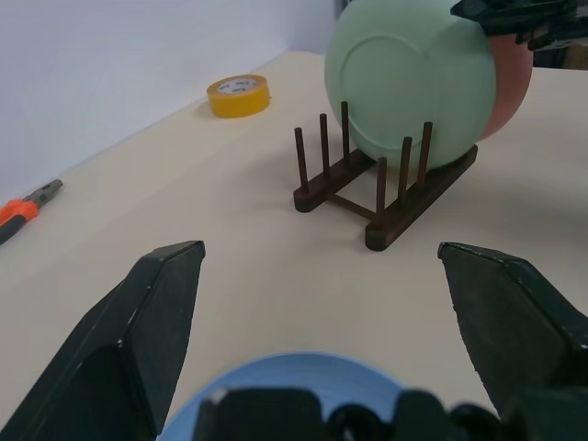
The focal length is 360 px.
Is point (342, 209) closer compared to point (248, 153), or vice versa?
point (342, 209)

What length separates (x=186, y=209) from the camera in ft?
1.361

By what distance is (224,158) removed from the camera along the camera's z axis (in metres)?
0.498

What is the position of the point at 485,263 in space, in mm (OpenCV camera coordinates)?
(43, 9, 81)

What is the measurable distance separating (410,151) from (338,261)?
0.118 m

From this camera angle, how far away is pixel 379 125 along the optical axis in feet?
1.175

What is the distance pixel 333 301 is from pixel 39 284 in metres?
0.287

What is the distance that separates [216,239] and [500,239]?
0.272m

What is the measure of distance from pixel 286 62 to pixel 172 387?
823mm

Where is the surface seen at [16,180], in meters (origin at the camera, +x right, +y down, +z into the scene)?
(-0.379, -0.058, 0.484)

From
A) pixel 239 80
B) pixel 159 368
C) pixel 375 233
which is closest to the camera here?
pixel 159 368

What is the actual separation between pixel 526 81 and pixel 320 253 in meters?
0.240

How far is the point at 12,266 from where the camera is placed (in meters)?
0.376

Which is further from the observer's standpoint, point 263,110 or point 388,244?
point 263,110

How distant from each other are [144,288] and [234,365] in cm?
20.9

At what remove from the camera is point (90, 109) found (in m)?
0.534

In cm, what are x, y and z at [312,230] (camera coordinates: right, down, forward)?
(1.8, 0.8, 36.4)

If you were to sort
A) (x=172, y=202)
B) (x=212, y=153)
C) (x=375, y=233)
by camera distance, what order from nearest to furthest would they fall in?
(x=375, y=233) → (x=172, y=202) → (x=212, y=153)

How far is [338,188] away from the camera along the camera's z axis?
0.407m

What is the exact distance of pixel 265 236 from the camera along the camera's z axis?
14.32 inches

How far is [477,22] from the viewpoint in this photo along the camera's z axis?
26.9cm

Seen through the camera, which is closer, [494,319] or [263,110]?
[494,319]

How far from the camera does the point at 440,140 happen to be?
0.334m
